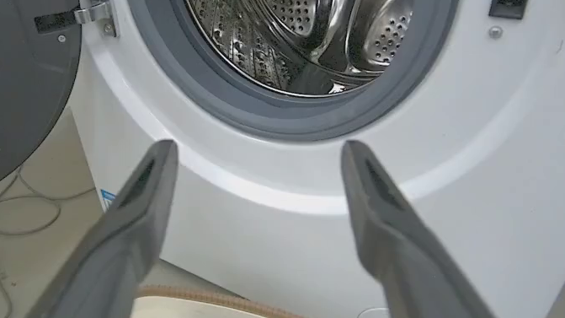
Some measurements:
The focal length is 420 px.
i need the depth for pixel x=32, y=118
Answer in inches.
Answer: Close to 18.0 in.
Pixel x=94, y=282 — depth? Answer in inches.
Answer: Roughly 2.8 in from the viewpoint.
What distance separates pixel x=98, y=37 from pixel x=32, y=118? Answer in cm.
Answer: Close to 12.4 cm.
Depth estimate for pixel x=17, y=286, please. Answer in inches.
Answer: It's roughly 26.7 in from the lens.
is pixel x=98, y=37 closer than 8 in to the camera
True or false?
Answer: False.
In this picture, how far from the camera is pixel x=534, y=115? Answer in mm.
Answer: It's 308 mm away.
